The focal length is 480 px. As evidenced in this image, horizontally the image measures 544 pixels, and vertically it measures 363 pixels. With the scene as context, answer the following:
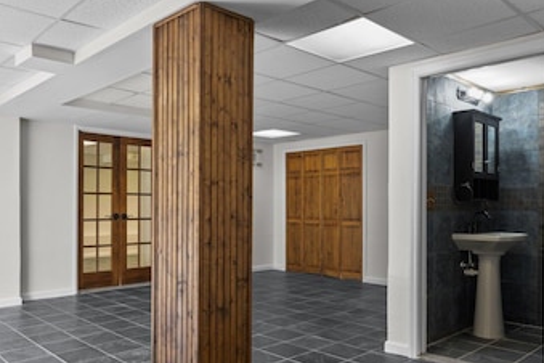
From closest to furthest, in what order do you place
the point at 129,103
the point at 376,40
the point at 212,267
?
the point at 212,267
the point at 376,40
the point at 129,103

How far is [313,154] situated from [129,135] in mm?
3535

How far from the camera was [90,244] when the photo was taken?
7203 millimetres

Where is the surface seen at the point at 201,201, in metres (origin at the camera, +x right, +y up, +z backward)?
(-0.41, -0.12, -2.74)

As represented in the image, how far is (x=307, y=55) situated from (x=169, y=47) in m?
1.40

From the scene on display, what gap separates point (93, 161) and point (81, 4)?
463 centimetres

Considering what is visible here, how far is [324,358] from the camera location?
409cm

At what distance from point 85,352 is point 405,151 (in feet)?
11.0

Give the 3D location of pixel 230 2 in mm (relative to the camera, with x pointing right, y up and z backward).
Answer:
(-249, 1028, -2833)

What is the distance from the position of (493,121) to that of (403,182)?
1742 mm

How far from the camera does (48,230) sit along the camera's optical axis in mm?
6759

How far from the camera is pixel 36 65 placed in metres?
3.99

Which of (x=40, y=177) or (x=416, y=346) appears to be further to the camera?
(x=40, y=177)

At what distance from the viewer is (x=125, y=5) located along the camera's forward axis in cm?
309

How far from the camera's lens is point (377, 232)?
829 centimetres

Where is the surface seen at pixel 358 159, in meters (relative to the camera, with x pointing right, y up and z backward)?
(1.49, 0.37, -8.60)

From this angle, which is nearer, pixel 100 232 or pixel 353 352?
pixel 353 352

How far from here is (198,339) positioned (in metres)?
2.68

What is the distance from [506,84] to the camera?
5487mm

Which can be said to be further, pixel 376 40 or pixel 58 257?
pixel 58 257

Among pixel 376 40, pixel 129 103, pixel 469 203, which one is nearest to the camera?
pixel 376 40

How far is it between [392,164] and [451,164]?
912 mm

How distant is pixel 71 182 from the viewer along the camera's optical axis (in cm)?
701
